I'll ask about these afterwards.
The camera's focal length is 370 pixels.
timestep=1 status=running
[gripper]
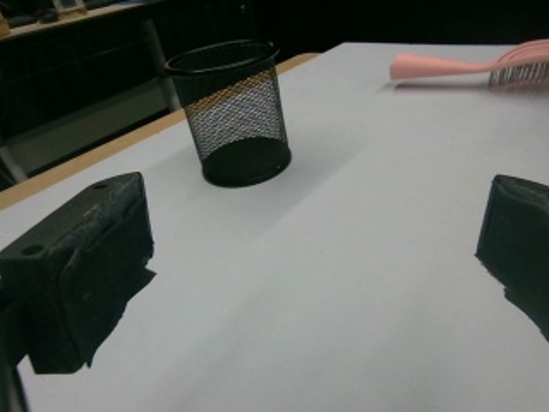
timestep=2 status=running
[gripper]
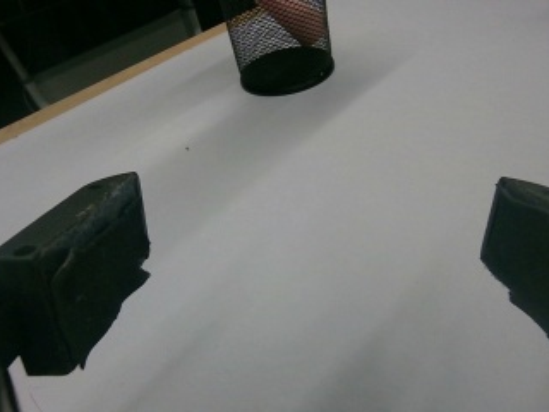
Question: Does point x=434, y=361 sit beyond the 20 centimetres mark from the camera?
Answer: nope

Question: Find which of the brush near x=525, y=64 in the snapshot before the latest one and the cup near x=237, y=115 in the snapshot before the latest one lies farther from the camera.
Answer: the brush

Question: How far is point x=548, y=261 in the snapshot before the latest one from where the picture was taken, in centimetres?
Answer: 7.2 centimetres

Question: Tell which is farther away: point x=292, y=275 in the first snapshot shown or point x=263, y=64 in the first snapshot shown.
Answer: point x=263, y=64 in the first snapshot shown

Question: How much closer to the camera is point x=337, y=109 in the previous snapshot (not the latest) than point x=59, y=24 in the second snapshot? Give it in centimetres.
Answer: 104.0 centimetres

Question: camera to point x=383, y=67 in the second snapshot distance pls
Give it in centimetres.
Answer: 30.4 centimetres

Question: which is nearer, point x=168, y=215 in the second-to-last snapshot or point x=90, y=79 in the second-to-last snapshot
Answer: point x=168, y=215 in the second-to-last snapshot

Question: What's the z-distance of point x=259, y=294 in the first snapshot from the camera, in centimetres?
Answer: 21.4 centimetres

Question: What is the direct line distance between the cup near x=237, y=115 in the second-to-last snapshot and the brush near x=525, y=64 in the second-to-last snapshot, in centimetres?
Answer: 31.8 centimetres

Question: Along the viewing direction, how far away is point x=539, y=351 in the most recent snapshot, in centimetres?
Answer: 12.1 centimetres

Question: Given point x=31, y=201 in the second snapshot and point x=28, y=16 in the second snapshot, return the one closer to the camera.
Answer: point x=31, y=201 in the second snapshot

